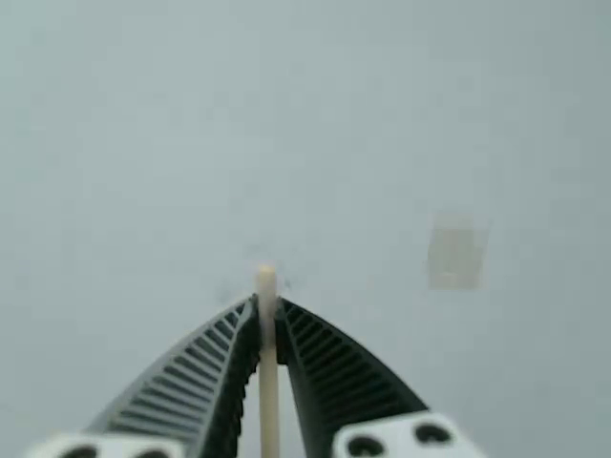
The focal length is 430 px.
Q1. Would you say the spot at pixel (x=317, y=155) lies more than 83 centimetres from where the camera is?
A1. no

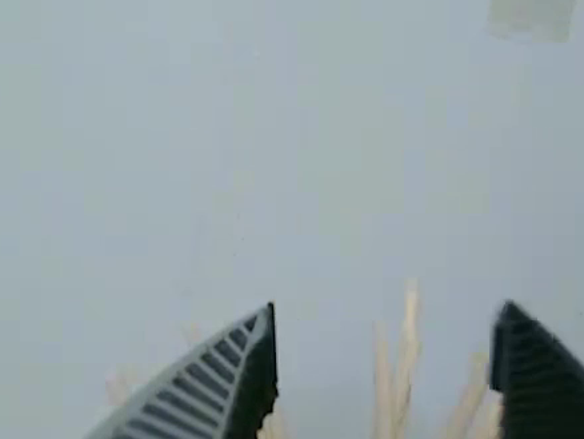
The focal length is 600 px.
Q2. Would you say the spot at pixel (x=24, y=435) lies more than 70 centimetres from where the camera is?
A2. no

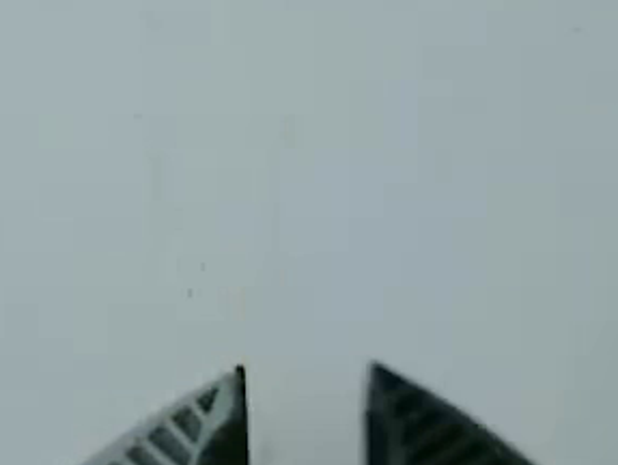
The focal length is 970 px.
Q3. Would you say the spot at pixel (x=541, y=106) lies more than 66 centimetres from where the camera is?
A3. no

